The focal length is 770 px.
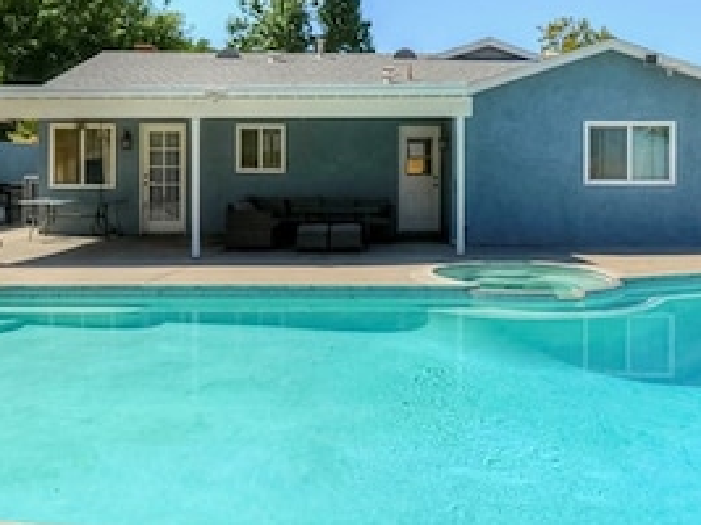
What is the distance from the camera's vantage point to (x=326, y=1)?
34.7 metres

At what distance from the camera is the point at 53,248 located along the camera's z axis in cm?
1481

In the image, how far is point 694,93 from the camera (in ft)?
46.0

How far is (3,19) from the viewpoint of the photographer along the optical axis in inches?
1154

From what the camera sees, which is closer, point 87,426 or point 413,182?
point 87,426

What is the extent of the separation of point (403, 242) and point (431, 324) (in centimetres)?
543

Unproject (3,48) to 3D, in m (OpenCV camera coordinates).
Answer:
(-13.20, -8.32, 29.60)

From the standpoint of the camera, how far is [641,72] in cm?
1400

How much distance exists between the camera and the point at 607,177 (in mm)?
14364

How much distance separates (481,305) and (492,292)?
30cm

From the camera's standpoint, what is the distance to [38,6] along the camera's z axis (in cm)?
2932

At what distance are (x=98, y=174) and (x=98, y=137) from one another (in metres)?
0.79

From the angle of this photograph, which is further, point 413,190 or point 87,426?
point 413,190

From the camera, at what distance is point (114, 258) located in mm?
13275

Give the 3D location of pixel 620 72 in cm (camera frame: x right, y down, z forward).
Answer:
(513, -362, 1397)

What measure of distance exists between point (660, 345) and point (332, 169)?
8.58 metres

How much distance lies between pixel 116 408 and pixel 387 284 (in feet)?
14.3

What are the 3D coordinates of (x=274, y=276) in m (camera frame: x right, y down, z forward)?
(-1.06, 0.15, 11.20)

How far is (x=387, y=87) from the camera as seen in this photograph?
40.7 ft

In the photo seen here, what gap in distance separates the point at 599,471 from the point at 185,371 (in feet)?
14.1
